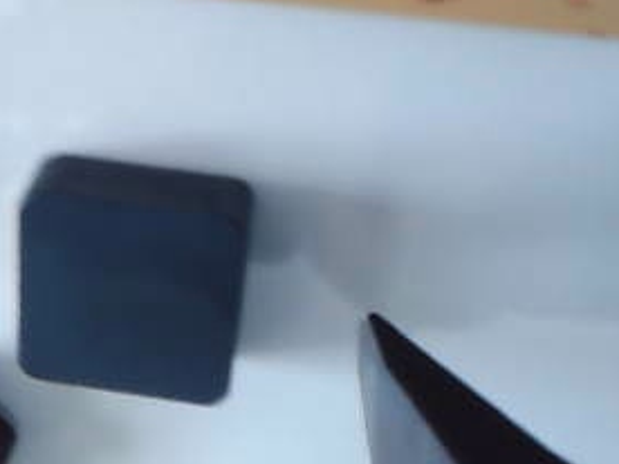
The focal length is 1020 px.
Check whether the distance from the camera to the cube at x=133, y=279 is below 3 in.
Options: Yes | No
No
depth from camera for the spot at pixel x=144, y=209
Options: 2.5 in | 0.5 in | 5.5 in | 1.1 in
5.5 in
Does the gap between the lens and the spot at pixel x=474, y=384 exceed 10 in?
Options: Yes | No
No
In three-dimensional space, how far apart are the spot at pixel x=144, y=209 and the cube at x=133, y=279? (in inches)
0.4 in
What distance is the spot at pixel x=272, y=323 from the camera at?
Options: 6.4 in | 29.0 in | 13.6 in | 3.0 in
6.4 in
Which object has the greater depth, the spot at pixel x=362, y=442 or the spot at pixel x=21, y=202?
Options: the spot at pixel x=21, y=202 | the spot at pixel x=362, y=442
the spot at pixel x=362, y=442
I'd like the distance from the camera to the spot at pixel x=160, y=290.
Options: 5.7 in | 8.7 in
5.7 in
